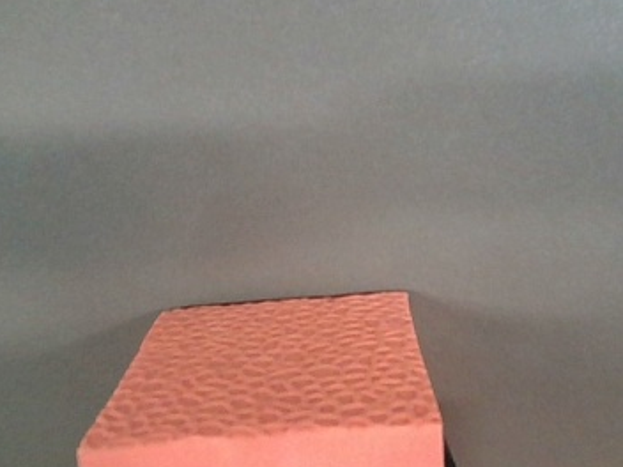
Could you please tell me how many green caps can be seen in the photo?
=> None
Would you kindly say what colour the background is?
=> Grey
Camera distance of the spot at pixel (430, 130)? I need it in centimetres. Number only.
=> 15.6
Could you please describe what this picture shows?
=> A salmon-orange, block-like object with a bumpy textured top sits at the bottom of the view against a plain, slightly blurry grey surface.
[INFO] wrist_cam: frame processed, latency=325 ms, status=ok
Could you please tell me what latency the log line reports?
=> 325 ms
